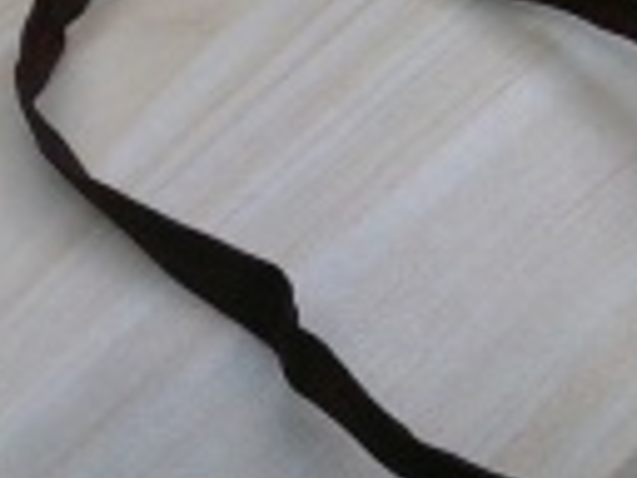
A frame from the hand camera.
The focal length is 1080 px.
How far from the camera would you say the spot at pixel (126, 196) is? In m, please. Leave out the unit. 0.180
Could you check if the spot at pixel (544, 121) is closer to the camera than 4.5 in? no
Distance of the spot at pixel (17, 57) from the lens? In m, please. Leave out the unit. 0.204
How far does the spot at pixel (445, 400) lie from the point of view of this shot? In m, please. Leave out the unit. 0.166
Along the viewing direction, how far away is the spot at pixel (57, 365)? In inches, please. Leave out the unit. 6.6
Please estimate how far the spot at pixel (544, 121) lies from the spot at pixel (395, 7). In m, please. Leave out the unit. 0.037
